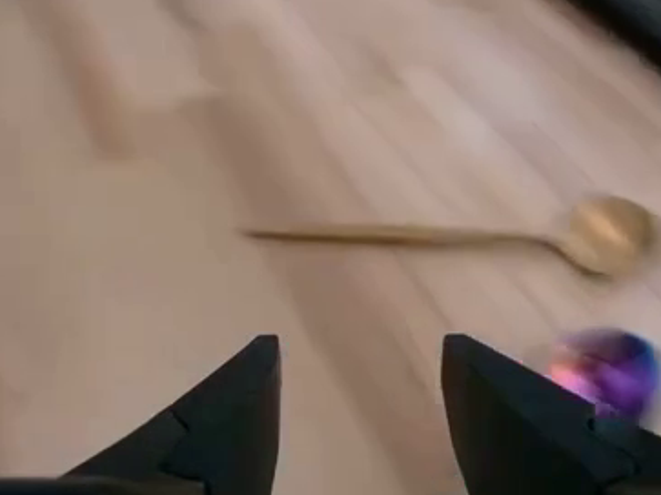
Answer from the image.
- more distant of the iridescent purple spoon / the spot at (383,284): spot at (383,284)
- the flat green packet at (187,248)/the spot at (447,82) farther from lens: no flat green packet in this image
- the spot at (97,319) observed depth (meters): 0.214
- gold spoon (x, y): (467,237)
